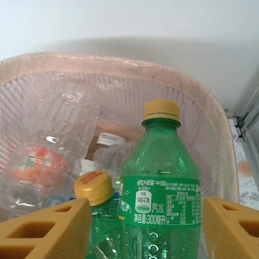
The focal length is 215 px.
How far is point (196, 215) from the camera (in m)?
0.150
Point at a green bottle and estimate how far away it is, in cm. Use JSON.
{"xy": [161, 179], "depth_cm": 14.5}
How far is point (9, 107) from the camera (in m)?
0.226
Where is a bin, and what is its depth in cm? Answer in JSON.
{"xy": [101, 63], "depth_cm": 20.9}
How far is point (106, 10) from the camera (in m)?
0.322
